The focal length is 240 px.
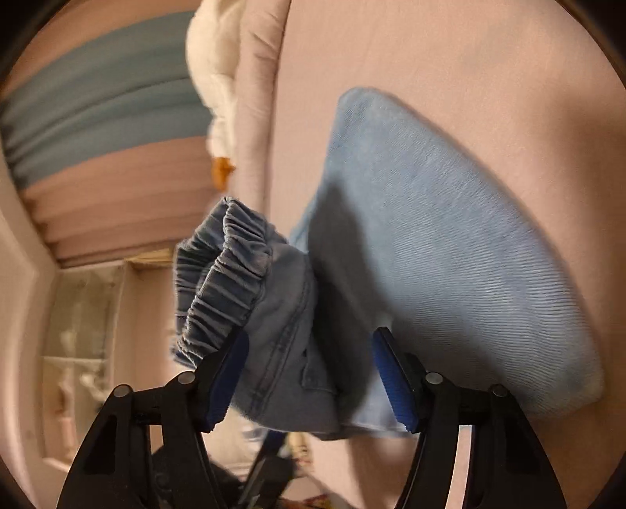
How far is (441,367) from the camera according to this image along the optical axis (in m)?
0.09

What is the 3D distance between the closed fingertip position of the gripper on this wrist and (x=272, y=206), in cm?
33.3

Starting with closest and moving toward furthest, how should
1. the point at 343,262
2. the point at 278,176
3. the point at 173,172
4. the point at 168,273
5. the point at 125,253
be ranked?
the point at 343,262 → the point at 278,176 → the point at 173,172 → the point at 125,253 → the point at 168,273

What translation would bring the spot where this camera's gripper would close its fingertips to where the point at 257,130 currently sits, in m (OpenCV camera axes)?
(-0.127, -0.345, 0.334)

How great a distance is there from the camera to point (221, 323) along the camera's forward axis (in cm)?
10.6

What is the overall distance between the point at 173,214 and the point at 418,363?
5.752 feet

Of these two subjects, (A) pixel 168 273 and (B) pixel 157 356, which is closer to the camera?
(B) pixel 157 356

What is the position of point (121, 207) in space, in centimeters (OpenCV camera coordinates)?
(-132.9, -42.9, 124.4)

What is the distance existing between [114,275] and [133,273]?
0.544 ft

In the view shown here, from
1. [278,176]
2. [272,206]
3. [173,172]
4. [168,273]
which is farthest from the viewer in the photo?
[168,273]

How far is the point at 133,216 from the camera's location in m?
1.33

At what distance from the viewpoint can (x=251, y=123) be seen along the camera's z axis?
0.45 m

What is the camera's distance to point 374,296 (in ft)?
0.42

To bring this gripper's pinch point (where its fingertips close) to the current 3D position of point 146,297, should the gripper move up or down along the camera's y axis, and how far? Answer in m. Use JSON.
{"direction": "down", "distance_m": 0.187}

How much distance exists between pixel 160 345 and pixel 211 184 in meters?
1.18

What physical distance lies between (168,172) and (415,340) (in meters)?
1.59

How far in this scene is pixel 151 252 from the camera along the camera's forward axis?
57.28 inches

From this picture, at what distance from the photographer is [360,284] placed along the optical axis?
138mm

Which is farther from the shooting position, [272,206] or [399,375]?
[272,206]

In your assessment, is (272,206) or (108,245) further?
(108,245)

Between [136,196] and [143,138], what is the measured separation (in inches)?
16.73

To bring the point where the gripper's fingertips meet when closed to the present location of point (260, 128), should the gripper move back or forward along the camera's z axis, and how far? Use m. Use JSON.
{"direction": "forward", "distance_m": 0.333}

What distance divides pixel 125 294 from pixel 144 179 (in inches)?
32.43

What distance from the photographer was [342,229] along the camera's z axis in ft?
0.50

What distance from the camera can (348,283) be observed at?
5.81 inches

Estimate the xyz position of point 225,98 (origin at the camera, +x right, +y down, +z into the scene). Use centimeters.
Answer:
(-23.8, -46.1, 50.2)

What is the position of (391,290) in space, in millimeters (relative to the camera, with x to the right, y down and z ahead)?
(39, 10, 115)
